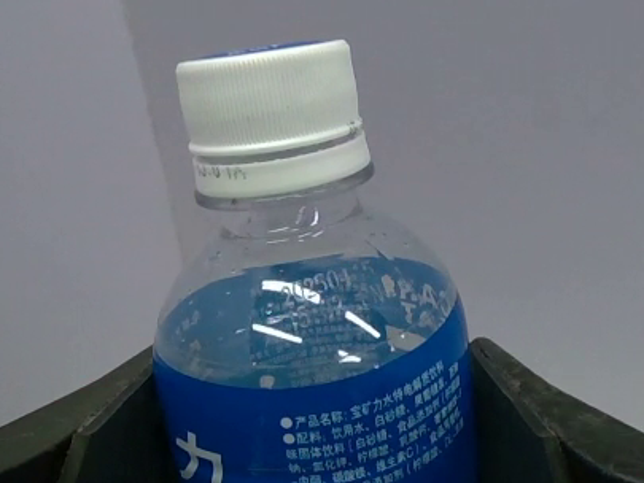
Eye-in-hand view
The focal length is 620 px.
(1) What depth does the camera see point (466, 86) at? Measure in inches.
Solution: approximately 15.4 inches
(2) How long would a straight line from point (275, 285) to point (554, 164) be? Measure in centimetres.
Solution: approximately 33.1 centimetres
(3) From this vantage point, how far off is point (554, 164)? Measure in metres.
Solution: approximately 0.393 metres
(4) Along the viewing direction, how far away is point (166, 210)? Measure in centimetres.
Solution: approximately 59.6 centimetres
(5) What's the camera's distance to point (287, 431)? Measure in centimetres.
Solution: approximately 9.6 centimetres
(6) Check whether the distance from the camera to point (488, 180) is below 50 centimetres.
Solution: yes
